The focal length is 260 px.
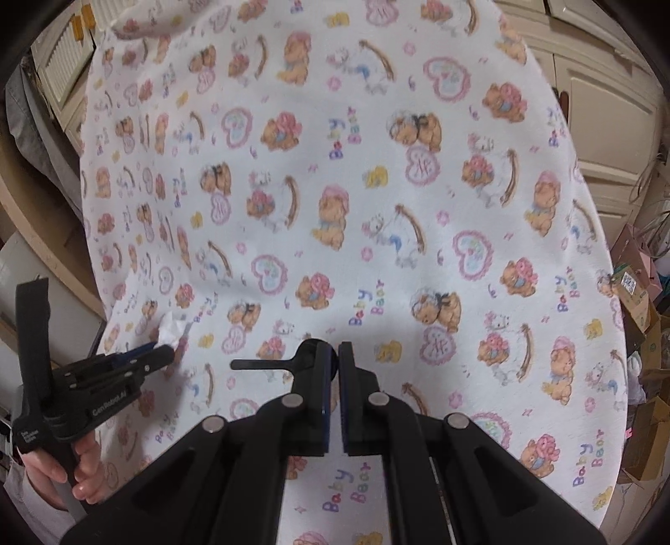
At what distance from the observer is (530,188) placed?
5.28 inches

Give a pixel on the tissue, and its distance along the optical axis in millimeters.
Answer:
(172, 329), 232 millimeters

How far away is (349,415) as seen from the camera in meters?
0.066

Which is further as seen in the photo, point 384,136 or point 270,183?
point 270,183

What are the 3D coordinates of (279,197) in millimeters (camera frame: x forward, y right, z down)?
(187, -42, -66)

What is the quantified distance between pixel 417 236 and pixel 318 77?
0.138 metres

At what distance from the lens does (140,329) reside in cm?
25.5

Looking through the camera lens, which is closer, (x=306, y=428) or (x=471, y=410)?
(x=306, y=428)

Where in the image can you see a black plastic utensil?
(268, 364)

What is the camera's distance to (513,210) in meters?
0.146

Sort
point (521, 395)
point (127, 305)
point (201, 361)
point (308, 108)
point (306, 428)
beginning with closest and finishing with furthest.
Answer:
1. point (306, 428)
2. point (521, 395)
3. point (308, 108)
4. point (201, 361)
5. point (127, 305)

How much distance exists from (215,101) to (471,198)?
0.221 metres

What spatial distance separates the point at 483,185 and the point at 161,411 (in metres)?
0.330

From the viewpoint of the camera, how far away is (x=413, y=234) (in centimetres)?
17.8

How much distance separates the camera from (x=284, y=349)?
0.625ft

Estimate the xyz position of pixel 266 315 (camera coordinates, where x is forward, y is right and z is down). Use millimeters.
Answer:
(216, -58, 27)

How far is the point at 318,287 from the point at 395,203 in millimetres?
89

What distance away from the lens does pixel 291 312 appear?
0.210m

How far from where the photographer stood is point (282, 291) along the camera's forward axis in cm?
21.7
